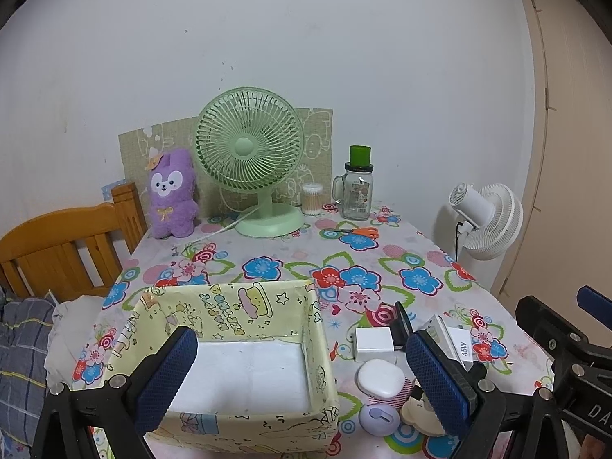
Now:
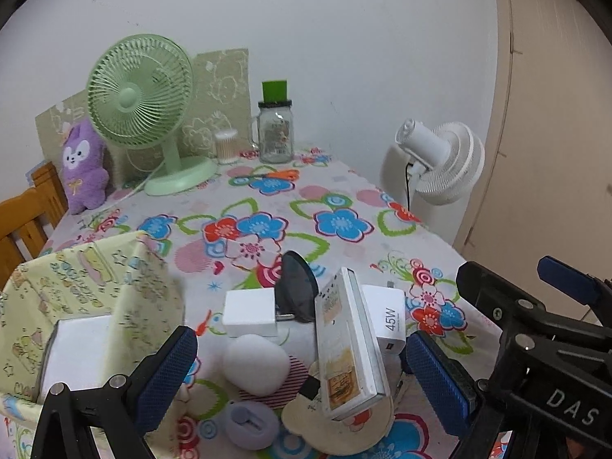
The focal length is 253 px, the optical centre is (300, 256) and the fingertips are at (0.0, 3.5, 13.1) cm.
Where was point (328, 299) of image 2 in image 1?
[426, 335]
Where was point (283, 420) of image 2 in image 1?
[402, 414]
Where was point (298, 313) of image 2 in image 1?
[406, 345]
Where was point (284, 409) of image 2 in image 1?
[402, 408]
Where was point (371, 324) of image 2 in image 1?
[457, 351]
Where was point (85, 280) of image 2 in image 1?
[236, 312]
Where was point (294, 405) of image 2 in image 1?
[408, 404]
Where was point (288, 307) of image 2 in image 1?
[401, 340]
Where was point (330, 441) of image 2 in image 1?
[432, 426]
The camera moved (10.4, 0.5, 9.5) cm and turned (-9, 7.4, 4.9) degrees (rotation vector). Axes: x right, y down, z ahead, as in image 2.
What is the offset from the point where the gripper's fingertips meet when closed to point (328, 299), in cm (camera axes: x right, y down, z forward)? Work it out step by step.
In image 1: (426, 335)
Lens distortion: too large to triangulate
Depth: about 21.6 cm
Right of the camera = (x - centre x) * depth / focal length = (328 - 300) * 21.6 / 253 = 2.4 cm
Down from the camera = (y - centre y) * depth / focal length = (299 - 256) * 21.6 / 253 = 3.7 cm
From the fingertips = (right, down, depth) - fingertips = (2.4, 3.7, 21.6) - (0.0, 3.5, 13.1) = (2.4, 0.2, 8.5) cm
Between the fingers? no
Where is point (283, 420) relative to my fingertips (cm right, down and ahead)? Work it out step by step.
In image 1: (402, 414)
Lens distortion: too large to triangulate
Depth: about 15.4 cm
Right of the camera: about -1.2 cm
Down from the camera: about 11.8 cm
From the fingertips = (right, down, depth) - fingertips = (-1.2, 11.8, 15.4) - (0.0, 3.5, 13.1) = (-1.2, 8.3, 2.3) cm
Between the fingers? no
